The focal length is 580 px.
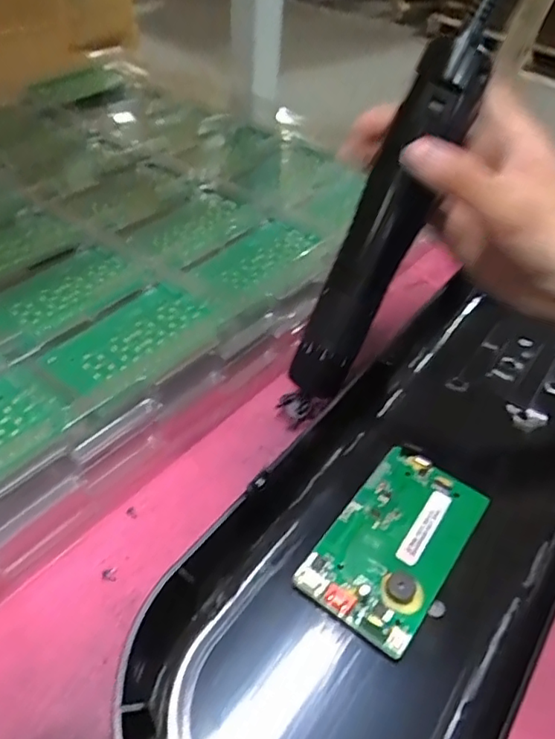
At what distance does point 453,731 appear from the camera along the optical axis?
0.807 ft

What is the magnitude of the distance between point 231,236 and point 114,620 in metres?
0.285

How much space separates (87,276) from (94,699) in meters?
0.256

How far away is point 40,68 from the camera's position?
1.137 metres

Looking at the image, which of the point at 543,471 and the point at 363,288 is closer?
the point at 363,288

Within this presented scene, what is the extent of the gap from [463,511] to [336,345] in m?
0.116

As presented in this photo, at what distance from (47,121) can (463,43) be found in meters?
0.438

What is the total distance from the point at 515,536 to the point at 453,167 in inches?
10.66

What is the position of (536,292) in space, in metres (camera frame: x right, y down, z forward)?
(0.135, -0.040, 0.305)

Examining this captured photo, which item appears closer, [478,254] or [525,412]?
[478,254]

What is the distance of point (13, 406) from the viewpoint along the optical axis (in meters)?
0.307

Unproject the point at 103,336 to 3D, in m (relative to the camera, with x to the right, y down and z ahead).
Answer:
(-0.105, -0.020, 0.351)

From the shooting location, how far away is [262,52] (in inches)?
25.17

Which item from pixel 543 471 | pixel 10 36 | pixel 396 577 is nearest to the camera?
pixel 396 577

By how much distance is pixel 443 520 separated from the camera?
31.3 cm

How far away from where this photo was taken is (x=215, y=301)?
15.01 inches

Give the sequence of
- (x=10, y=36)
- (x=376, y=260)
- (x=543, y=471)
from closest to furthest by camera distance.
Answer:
(x=376, y=260) < (x=543, y=471) < (x=10, y=36)

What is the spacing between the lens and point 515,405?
17.13 inches

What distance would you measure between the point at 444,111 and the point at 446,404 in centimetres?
23.0

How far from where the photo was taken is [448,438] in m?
0.449

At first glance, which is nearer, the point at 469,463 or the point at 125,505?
the point at 125,505

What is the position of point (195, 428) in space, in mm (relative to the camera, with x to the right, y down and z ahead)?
(-50, 36, 354)

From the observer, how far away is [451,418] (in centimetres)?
44.9
